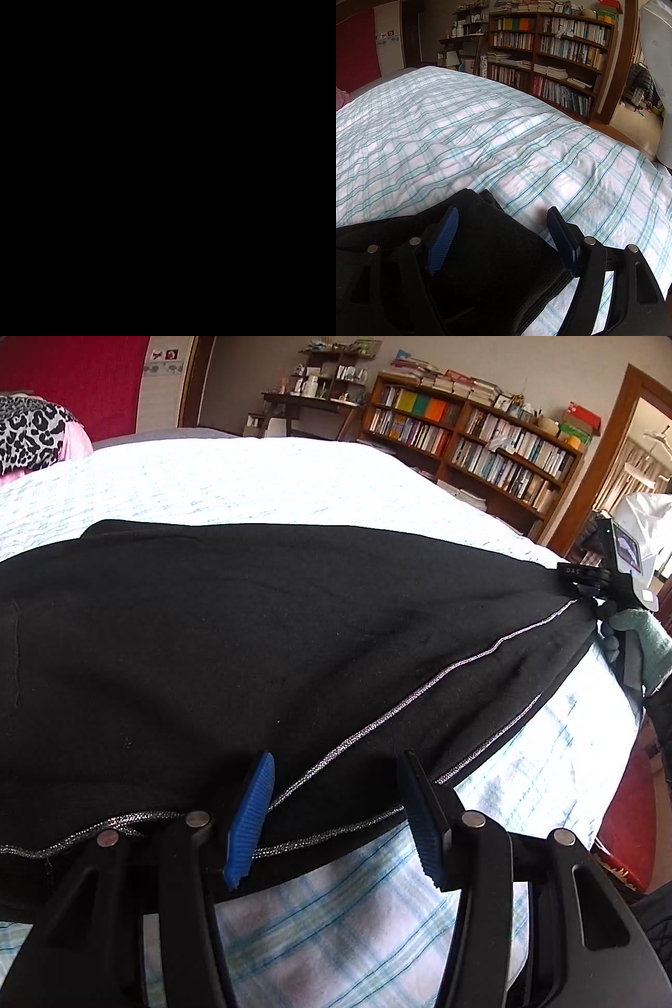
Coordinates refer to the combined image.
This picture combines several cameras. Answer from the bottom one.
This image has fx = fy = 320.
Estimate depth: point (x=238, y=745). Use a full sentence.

From the look of it, point (x=238, y=745) is 11.7 cm from the camera.

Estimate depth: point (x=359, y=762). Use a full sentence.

From the look of it, point (x=359, y=762) is 12.3 cm from the camera.

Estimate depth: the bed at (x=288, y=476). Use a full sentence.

From the look of it, the bed at (x=288, y=476) is 44.3 cm from the camera.

